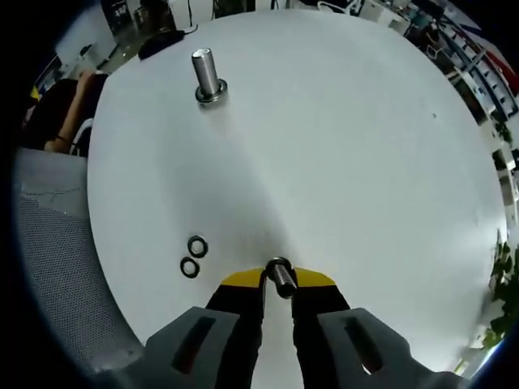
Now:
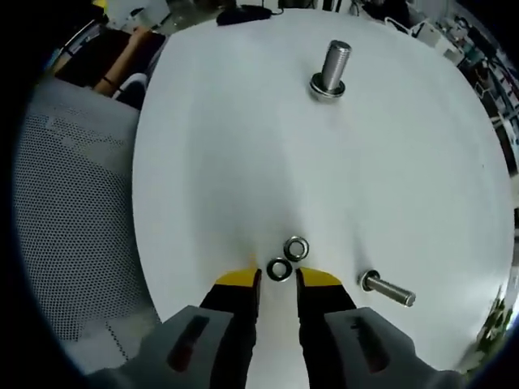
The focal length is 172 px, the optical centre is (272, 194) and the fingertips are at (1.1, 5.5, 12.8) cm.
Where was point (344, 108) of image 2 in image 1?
[231, 107]
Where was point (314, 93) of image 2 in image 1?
[200, 102]
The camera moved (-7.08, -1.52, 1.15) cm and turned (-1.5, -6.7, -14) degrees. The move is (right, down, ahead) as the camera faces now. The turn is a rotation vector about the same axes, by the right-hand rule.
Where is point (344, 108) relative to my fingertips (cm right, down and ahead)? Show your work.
Match in image 1: (231, 107)
Lens distortion: too large to triangulate
Estimated depth ≈ 14.7 cm
Right of the camera ≈ 7.3 cm
Down from the camera ≈ -8.7 cm
From the fingertips = (right, down, depth) − fingertips = (7.3, -8.7, 14.7) − (1.1, 5.5, 12.8) = (6.2, -14.2, 1.9) cm
Between the fingers? no
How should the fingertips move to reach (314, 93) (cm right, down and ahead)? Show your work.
Match in image 1: (200, 102)
Lens distortion: too large to triangulate
Estimated depth ≈ 14.1 cm
Right of the camera ≈ 4.0 cm
Down from the camera ≈ -9.7 cm
From the fingertips = (right, down, depth) − fingertips = (4.0, -9.7, 14.1) − (1.1, 5.5, 12.8) = (2.9, -15.2, 1.3) cm
Between the fingers? no
